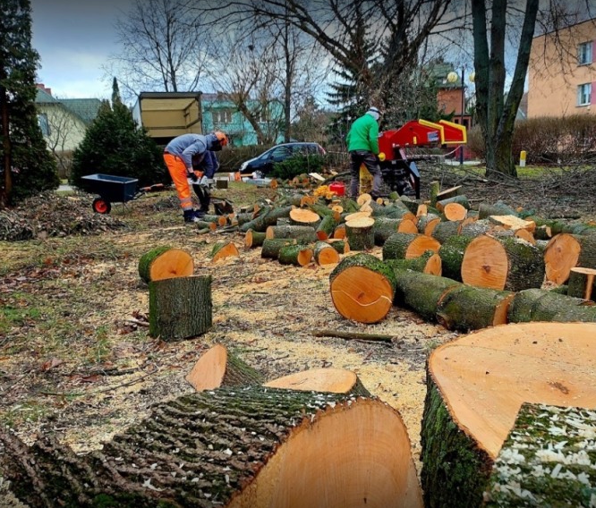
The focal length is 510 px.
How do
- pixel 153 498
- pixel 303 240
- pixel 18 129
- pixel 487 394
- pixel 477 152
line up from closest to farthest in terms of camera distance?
1. pixel 153 498
2. pixel 487 394
3. pixel 303 240
4. pixel 18 129
5. pixel 477 152

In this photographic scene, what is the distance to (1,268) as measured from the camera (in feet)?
20.8

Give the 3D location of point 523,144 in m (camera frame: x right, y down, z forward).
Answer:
(9.16, -4.47, 20.39)

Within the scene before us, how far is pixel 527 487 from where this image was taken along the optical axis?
978 millimetres

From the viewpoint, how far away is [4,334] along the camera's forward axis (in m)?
4.05

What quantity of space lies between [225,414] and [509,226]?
4162 mm

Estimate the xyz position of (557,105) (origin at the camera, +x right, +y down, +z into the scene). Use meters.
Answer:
(16.28, -9.31, 31.43)

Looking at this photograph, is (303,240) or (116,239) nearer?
(303,240)

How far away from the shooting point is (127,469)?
1231 mm

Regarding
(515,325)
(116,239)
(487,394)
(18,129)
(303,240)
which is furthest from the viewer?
(18,129)

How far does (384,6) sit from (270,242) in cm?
676

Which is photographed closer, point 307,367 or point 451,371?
point 451,371

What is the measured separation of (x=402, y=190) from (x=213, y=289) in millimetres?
5712

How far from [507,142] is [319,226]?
261 inches

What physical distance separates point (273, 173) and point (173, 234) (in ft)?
28.5

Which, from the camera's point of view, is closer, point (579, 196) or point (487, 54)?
point (579, 196)

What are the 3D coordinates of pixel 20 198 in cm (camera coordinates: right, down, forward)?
(-548, -110, 1004)

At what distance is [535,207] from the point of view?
26.5 ft

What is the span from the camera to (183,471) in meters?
1.18

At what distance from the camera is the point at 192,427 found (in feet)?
4.62

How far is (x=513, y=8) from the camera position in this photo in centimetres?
1125

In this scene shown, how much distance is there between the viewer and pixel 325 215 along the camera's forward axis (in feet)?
23.3

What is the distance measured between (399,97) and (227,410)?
1449cm
